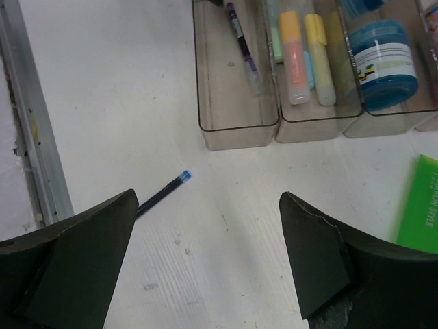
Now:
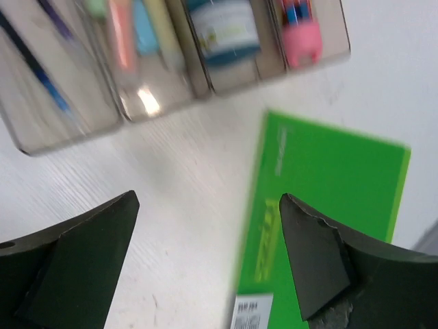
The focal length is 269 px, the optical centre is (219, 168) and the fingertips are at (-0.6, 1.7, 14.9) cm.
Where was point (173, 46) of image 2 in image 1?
[328, 85]
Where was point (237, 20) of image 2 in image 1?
[396, 57]
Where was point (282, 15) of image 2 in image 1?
out of view
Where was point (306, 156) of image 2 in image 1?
out of view
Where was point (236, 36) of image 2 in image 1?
[394, 68]
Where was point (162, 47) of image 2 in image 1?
[317, 85]
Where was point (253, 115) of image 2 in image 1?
[400, 160]
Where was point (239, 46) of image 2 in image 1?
[396, 76]
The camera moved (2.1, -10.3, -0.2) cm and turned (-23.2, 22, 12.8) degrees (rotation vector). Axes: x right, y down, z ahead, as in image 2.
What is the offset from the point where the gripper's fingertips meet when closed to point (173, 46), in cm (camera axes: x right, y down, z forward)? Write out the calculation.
Match in image 1: (328, 85)
Lens distortion: small
With the camera's turn undone = (328, 85) rotated by (23.2, -22, -12.8) degrees = (193, -64)
Parallax in y = -64 - 46 = -110 px
Pixels from centre = -64 - 168 = -232 px
Depth = (focal length * move down - pixels from centre * move ahead) / parallax = (269 * (-10.3) - (-232) * (-0.2)) / (-110) = (-2770.7 - 46.4) / (-110) = -2817.1 / (-110) = 25.6 cm
Right of the camera = (x - centre x) * depth / focal length = (173 - 219) * 25.6 / 269 = -4.4 cm
Down from the camera = (y - centre y) * depth / focal length = (46 - 168) * 25.6 / 269 = -11.6 cm
From the fingertips = (right, down, depth) - fingertips = (-4.4, -11.6, 25.6) - (-0.6, 1.7, 14.9) = (-3.8, -13.3, 10.7) cm
Between the fingers? no
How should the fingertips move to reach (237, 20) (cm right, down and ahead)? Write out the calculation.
Match in image 1: (396, 57)
Lens distortion: small
With the camera's turn undone = (396, 57) rotated by (23.2, -22, -12.8) degrees = (260, -105)
Parallax in y = -105 - 20 = -125 px
Pixels from centre = -105 - 168 = -273 px
Depth = (focal length * move down - pixels from centre * move ahead) / parallax = (269 * (-10.3) - (-273) * (-0.2)) / (-125) = (-2770.7 - 54.6) / (-125) = -2825.3 / (-125) = 22.6 cm
Right of the camera = (x - centre x) * depth / focal length = (237 - 219) * 22.6 / 269 = 1.5 cm
Down from the camera = (y - centre y) * depth / focal length = (20 - 168) * 22.6 / 269 = -12.4 cm
From the fingertips = (right, down, depth) - fingertips = (1.5, -12.4, 22.6) - (-0.6, 1.7, 14.9) = (2.1, -14.1, 7.7) cm
Between the fingers? no
